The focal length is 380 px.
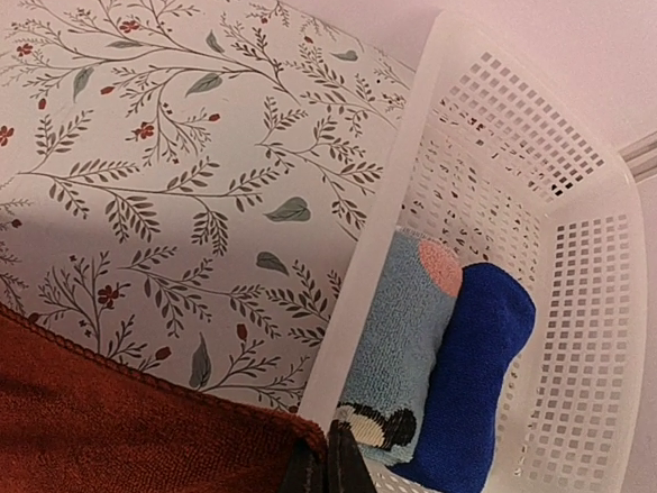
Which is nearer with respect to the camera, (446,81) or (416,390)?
(416,390)

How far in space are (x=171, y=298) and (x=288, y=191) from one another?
0.107 meters

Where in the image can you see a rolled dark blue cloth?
[476, 374]

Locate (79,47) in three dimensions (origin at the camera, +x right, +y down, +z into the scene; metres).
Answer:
(-0.192, -0.155, 0.225)

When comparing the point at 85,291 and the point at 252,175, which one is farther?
the point at 252,175

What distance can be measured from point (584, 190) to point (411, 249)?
0.798 ft

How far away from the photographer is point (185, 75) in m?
0.254

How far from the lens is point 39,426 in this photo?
0.410ft

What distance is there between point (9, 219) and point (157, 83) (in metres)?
0.142

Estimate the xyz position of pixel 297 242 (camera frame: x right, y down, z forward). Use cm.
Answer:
(-2.1, -0.3, 25.5)

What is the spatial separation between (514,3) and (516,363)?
30.7 cm

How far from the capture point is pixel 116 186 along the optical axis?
216 millimetres

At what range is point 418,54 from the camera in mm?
330

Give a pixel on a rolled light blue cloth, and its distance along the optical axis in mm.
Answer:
(403, 340), 193 mm

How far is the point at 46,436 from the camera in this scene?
0.125m

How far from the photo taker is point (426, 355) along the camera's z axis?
8.04 inches

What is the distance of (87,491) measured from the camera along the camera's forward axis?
121mm

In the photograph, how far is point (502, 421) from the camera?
0.907ft

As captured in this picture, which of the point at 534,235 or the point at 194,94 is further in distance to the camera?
the point at 534,235
